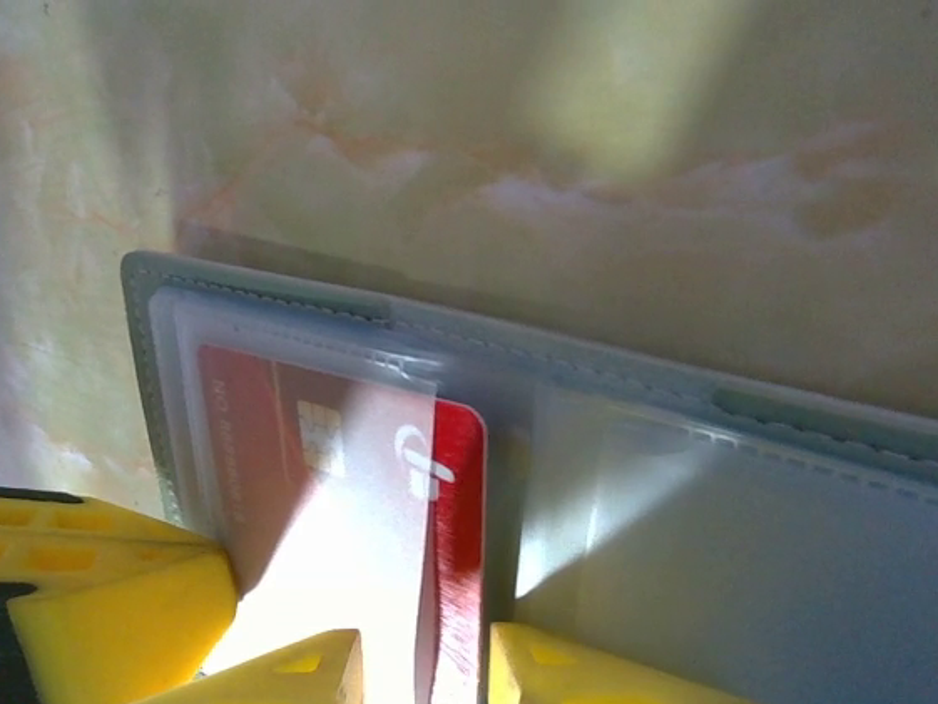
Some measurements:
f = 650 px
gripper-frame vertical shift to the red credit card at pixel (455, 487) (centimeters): up 2.5
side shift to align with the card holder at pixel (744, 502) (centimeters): right 3.4
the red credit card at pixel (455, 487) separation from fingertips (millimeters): 26
